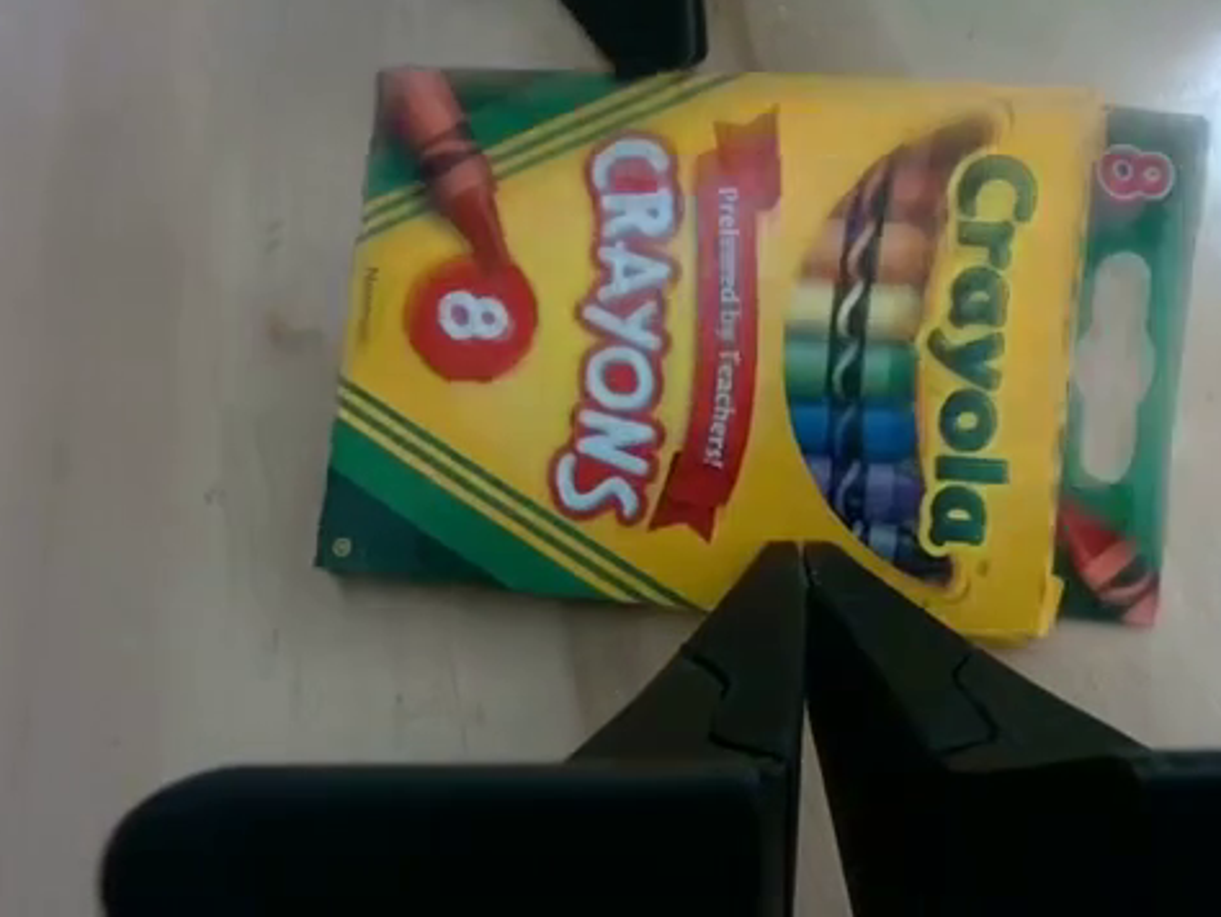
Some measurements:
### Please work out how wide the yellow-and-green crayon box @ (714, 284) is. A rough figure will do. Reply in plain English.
roughly 9 centimeters

